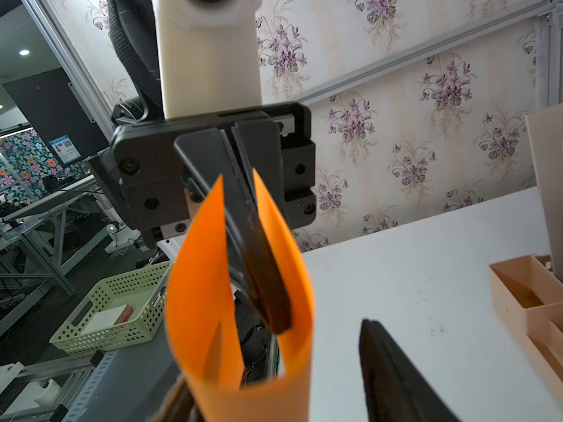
How far across, left or right, is the orange paper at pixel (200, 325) from the jaws in centimeters? No need to be exact. Count right as positive.
-2
My camera shows the orange paper; should I move up or down in this frame to point straight at it?
up
Let me know the depth of the orange paper. [centimeters] No need to be exact.
7
